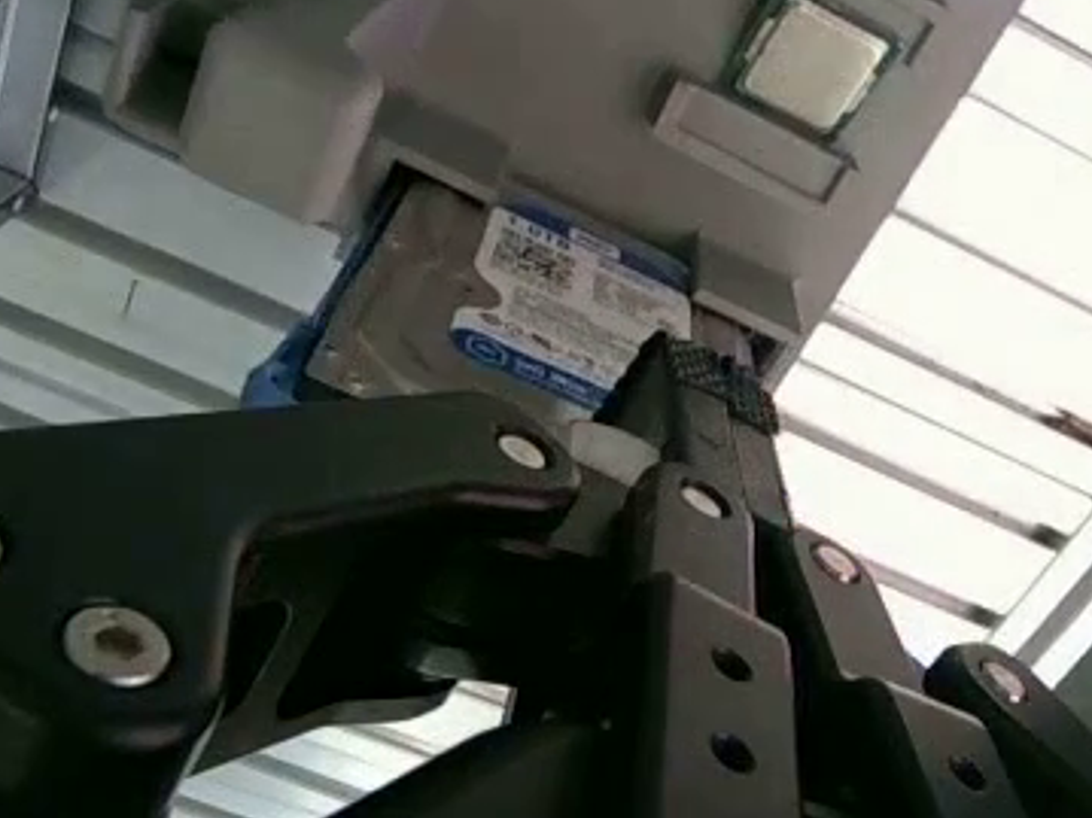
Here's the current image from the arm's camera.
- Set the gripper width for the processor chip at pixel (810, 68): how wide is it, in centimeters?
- 3.4 centimeters
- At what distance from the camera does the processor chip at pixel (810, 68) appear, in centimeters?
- 32.5 centimeters
